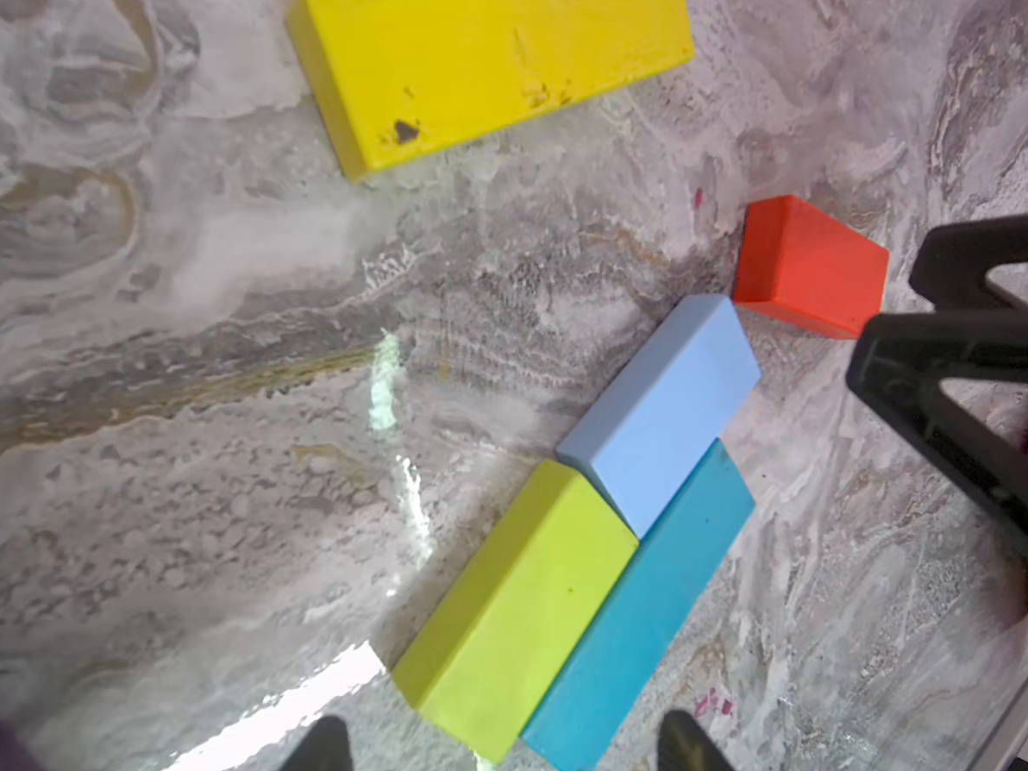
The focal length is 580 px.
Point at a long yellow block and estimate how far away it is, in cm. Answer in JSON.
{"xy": [446, 47], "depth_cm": 10.7}
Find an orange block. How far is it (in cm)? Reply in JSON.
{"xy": [808, 271], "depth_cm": 17.4}
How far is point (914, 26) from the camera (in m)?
0.215
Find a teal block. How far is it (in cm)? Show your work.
Pixel: (676, 561)
Opposite edges: (550, 763), (735, 466)
Span in pixels = sqrt((735 - 550)^2 + (763 - 466)^2) = 350 px
Actual span: about 9.0 cm
Depth = focal length * actual span / span in pixels = 580 * 9.0 / 350 = 14.9 cm
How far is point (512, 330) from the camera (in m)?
0.139
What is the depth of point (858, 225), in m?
0.212
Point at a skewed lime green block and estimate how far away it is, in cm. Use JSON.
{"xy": [474, 673], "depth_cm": 12.7}
